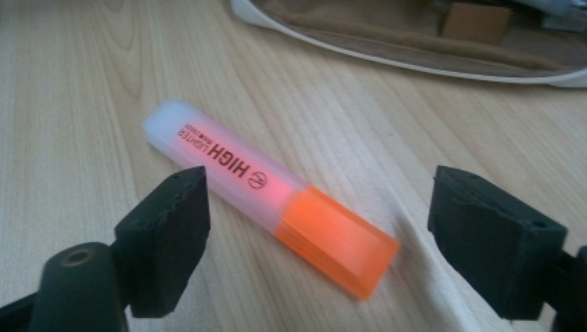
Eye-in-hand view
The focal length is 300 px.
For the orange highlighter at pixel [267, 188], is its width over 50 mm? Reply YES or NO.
NO
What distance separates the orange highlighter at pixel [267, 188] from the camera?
The orange highlighter at pixel [267, 188] appears at a camera distance of 11.7 cm.
